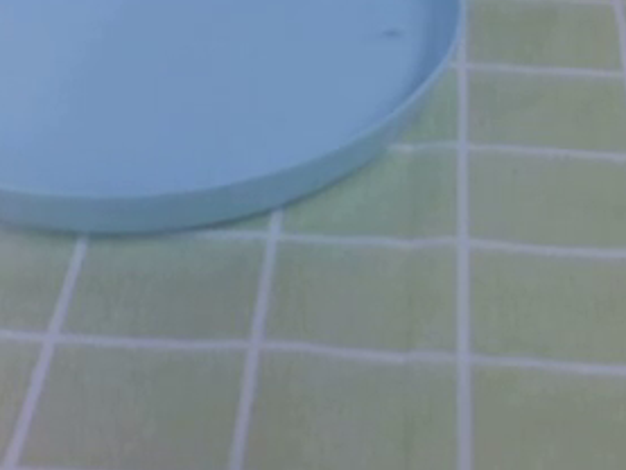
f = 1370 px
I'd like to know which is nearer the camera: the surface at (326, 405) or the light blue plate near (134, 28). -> The surface at (326, 405)
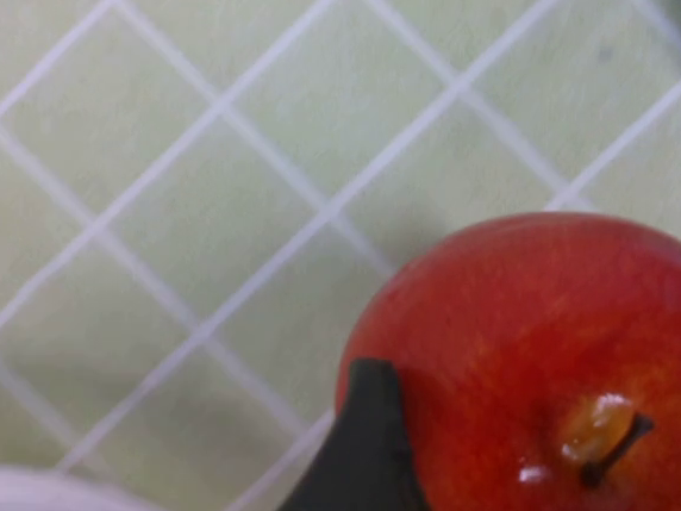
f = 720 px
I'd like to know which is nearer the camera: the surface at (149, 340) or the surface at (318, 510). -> The surface at (318, 510)
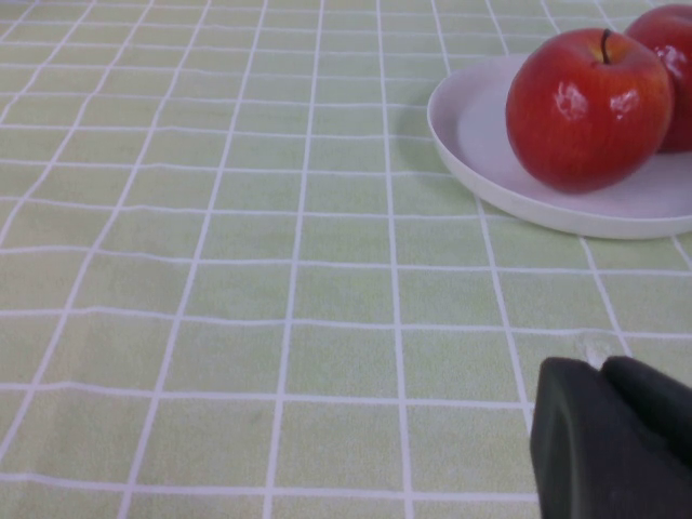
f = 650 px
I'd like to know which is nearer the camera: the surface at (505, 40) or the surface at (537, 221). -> The surface at (537, 221)
